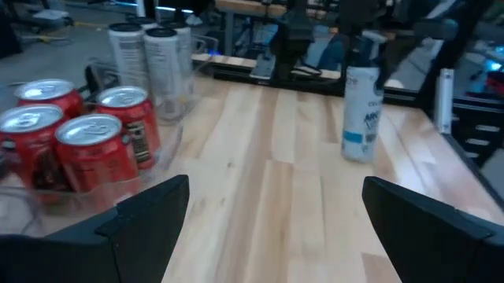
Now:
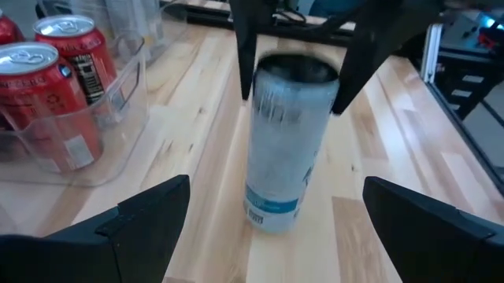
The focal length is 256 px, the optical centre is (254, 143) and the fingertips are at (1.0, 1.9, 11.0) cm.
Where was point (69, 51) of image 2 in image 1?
[125, 119]
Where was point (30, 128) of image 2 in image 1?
[93, 192]
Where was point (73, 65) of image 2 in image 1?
[127, 130]
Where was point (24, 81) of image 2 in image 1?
[93, 150]
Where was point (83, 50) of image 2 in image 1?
[136, 117]
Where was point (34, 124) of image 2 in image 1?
[97, 188]
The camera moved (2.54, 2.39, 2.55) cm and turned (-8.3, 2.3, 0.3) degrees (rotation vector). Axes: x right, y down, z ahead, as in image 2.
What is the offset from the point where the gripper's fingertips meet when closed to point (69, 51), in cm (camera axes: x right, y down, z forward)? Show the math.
Same point in image 1: (125, 119)
Lens distortion: small
With the camera's turn undone = (125, 119) rotated by (8.3, -2.3, -0.3) degrees = (108, 81)
Disparity in x = 108 − 69 = 39 px
Pixels from centre = 108 − 254 = -146 px
Depth = (focal length × move right − pixels from centre × move ahead) / disparity = (256 × 2.54 − (-146) × 2.55) / 39 = (650.24 − (-372.3)) / 39 = 1022.54 / 39 = 26.2 cm
Right of the camera ≈ -19.2 cm
Down from the camera ≈ -9.6 cm
From the fingertips = (right, down, depth) − fingertips = (-19.2, -9.6, 26.2) − (1.0, 1.9, 11.0) = (-20.2, -11.5, 15.2) cm
Between the fingers? no
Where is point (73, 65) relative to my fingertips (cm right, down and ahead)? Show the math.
Same point in image 1: (127, 130)
Lens distortion: small
With the camera's turn undone = (127, 130) rotated by (8.3, -2.3, -0.3) degrees = (111, 92)
Disparity in x = 111 − 73 = 38 px
Pixels from centre = 111 − 254 = -143 px
Depth = (focal length × move right − pixels from centre × move ahead) / disparity = (256 × 2.54 − (-143) × 2.55) / 38 = (650.24 − (-364.65)) / 38 = 1014.89 / 38 = 26.7 cm
Right of the camera ≈ -19.1 cm
Down from the camera ≈ -8.3 cm
From the fingertips = (right, down, depth) − fingertips = (-19.1, -8.3, 26.7) − (1.0, 1.9, 11.0) = (-20.1, -10.2, 15.7) cm
Between the fingers? no
